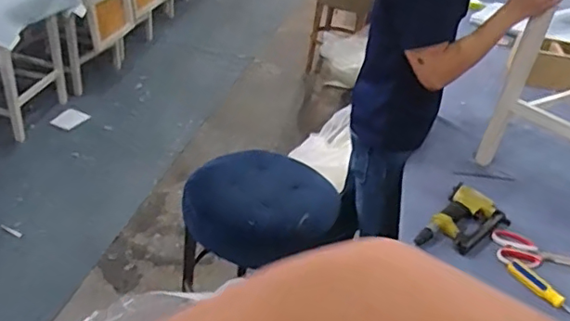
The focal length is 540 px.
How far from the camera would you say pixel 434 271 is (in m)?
0.195

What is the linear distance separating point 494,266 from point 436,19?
62.6 cm

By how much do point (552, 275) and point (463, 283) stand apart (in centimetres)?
108.0

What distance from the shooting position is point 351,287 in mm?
194

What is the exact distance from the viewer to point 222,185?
1.625m

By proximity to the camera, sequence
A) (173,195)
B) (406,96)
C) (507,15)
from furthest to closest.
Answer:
(173,195), (406,96), (507,15)

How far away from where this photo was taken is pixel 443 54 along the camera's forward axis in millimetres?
1297

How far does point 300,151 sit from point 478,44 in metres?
1.035

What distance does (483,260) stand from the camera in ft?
3.739

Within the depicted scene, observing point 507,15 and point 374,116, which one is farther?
point 374,116

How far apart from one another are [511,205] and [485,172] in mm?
160

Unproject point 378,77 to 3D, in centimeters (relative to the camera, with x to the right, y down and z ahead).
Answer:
(25.6, -22.8, 148.9)

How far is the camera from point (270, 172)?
5.502 ft

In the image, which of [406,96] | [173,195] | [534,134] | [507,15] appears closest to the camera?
[507,15]

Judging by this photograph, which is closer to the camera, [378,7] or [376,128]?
[378,7]

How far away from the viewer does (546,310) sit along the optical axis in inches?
41.70

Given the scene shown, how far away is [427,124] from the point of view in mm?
1546

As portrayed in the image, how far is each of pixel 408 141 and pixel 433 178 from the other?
0.454 ft

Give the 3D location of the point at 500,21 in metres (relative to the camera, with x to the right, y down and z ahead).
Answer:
(0.514, -0.330, 1.298)

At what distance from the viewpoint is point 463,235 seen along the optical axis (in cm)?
118.6

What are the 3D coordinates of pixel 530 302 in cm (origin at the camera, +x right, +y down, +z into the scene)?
(47.8, 27.7, 106.5)

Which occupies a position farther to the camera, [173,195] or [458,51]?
[173,195]

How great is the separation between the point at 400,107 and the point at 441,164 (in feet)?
0.630
